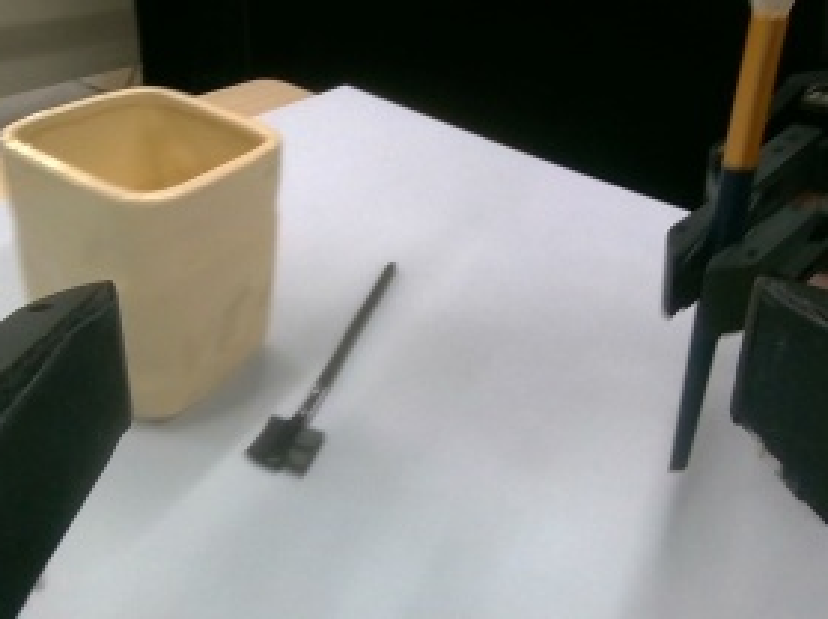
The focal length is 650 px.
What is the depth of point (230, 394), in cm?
28.9
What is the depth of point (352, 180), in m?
0.481
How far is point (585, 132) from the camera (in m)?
0.985
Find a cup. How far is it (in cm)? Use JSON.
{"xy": [141, 171], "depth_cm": 29.5}
